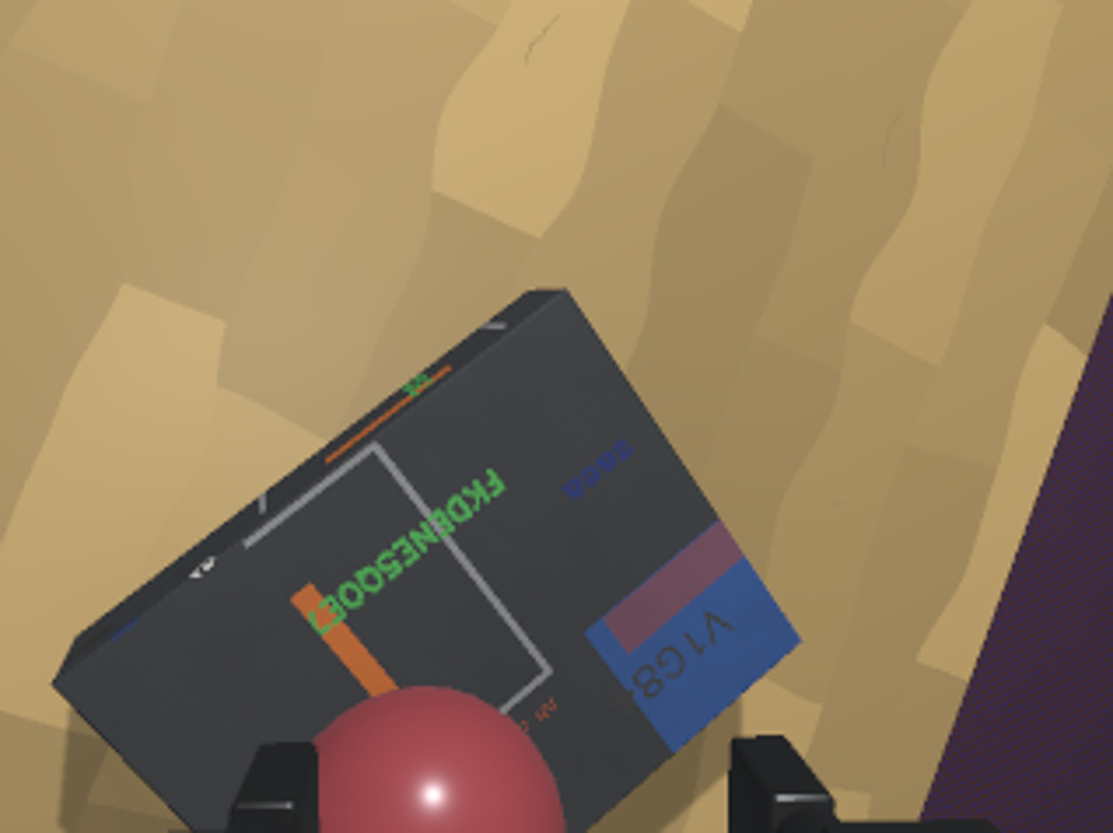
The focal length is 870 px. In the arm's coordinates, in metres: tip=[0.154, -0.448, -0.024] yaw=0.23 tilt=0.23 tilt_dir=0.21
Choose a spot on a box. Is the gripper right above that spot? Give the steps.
Box: pixel (453, 579)
Where the gripper would land: (435, 646)
Error right in the image: about 0.004 m
Error up in the image: about 0.016 m
Image right, in the arm's axes = (cos(yaw), sin(yaw)) = (cos(0.23), sin(0.23)) = (0.974, 0.228)
Image up, in the arm's axes = (-sin(yaw), cos(yaw)) = (-0.228, 0.974)
Move = error right * image right + error up * image up = 0.004 * (0.974, 0.228) + 0.016 * (-0.228, 0.974) = (0.000, 0.016) m
Target = tip + move = (0.154, -0.448) + (0.000, 0.016) = (0.154, -0.432) m
Length of the move = sqrt(0.000^2 + 0.016^2) = 0.016 m
Lined up (within 0.02 m)? 0.016 < 0.02, so yes
